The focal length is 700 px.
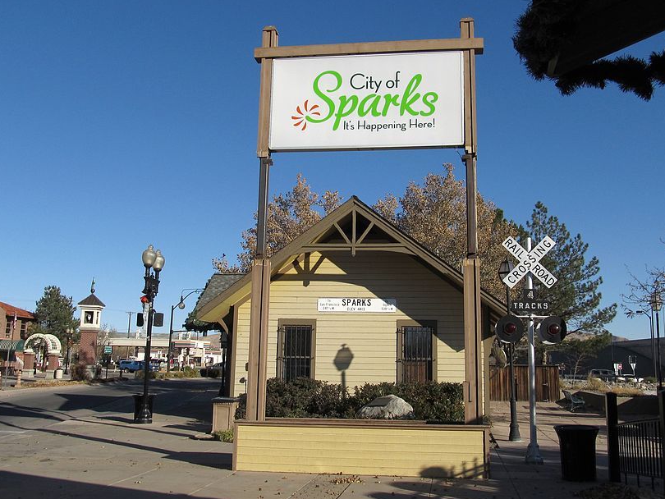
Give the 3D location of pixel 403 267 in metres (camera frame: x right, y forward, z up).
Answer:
(1.80, 17.64, -0.45)

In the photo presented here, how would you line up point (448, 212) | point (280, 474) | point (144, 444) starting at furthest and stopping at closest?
point (448, 212) → point (144, 444) → point (280, 474)

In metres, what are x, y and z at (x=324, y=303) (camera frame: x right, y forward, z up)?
(-0.20, 17.78, -1.37)

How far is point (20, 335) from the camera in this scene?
6998 centimetres

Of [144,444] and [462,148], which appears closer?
[462,148]

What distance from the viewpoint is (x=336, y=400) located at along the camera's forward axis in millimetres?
16888

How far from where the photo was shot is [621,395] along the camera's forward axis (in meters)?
26.5

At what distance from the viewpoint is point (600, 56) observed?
4.17 meters

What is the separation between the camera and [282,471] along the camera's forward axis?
11.6 m

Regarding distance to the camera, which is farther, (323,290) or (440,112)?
(323,290)

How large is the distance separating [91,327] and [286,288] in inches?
1636

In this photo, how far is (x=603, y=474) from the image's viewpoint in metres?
11.7

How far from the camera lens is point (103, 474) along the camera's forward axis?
1133cm

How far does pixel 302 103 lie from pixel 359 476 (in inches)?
258

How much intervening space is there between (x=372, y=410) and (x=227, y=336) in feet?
22.9

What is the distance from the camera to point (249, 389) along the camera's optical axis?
1216 cm

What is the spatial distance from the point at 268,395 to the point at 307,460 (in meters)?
5.37

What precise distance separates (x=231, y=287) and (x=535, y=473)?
8583 millimetres

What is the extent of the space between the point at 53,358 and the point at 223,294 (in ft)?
145

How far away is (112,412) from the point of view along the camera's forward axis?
2469cm

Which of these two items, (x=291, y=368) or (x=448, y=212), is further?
(x=448, y=212)

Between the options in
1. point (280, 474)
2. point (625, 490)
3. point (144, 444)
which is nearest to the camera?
point (625, 490)

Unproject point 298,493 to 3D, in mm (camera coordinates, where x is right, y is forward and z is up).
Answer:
(-471, 9811, -3398)
